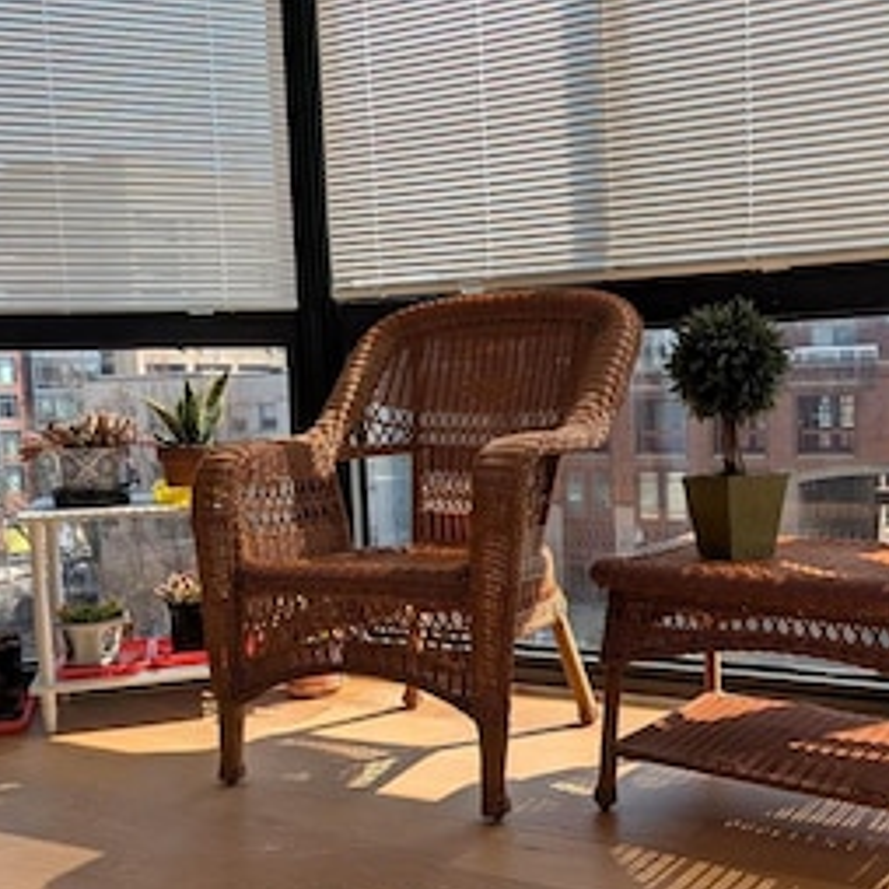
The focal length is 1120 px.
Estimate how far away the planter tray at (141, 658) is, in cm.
269.9
